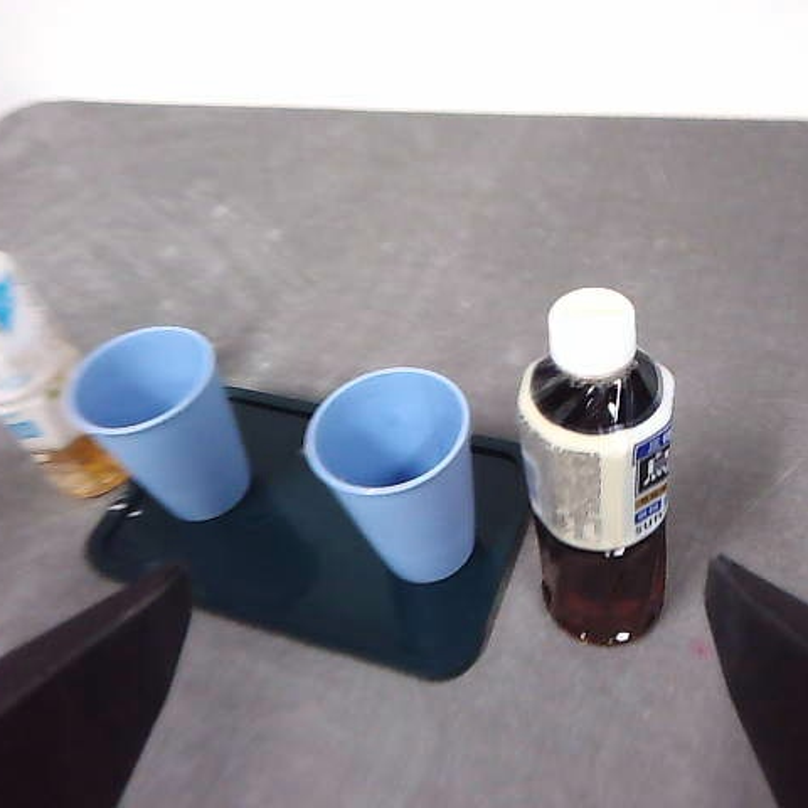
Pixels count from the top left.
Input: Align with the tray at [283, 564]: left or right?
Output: Left.
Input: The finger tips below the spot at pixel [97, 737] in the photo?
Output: No.
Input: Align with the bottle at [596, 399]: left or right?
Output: Right.
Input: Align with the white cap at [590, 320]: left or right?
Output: Right.
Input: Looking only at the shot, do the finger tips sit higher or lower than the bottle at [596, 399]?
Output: Lower.
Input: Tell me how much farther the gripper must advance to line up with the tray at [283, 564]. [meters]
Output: 0.284 m.
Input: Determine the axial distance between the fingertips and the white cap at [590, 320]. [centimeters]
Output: 15.3 cm.
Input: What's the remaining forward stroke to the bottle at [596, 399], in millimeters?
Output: 155 mm.
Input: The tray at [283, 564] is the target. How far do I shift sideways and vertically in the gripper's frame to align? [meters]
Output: Left 0.099 m and down 0.184 m.
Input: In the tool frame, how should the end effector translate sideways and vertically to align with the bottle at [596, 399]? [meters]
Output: Right 0.054 m and down 0.028 m.
